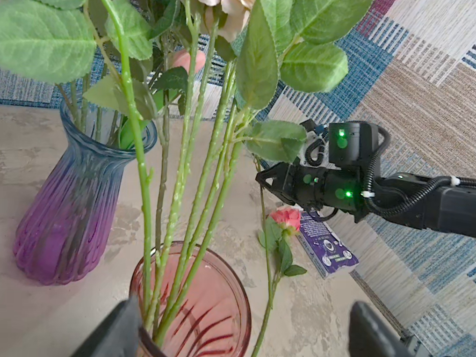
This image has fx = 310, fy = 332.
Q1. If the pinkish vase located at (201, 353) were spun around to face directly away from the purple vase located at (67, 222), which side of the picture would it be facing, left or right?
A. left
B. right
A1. B.

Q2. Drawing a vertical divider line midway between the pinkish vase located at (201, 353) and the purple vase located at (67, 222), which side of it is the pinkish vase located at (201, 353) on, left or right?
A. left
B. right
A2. B.

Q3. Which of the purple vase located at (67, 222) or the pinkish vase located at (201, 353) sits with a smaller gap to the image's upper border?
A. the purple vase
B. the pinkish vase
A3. A.

